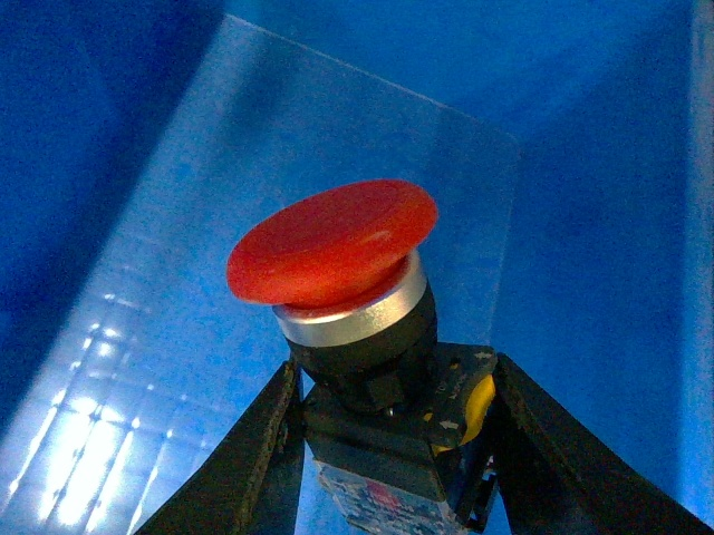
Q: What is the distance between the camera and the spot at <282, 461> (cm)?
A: Its depth is about 7.4 cm.
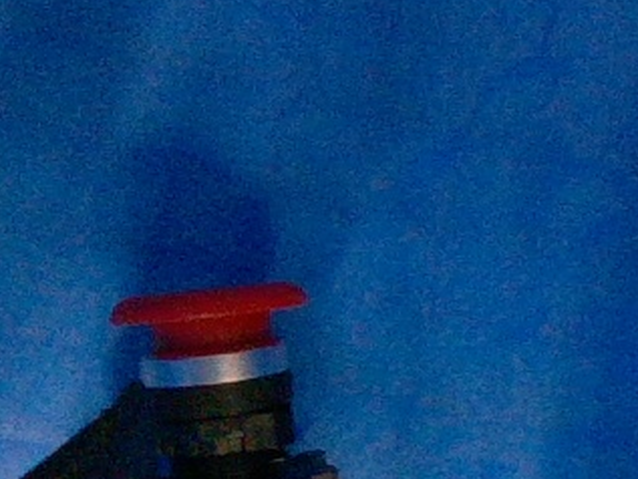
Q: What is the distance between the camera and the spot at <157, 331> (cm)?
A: Its depth is about 16.3 cm.
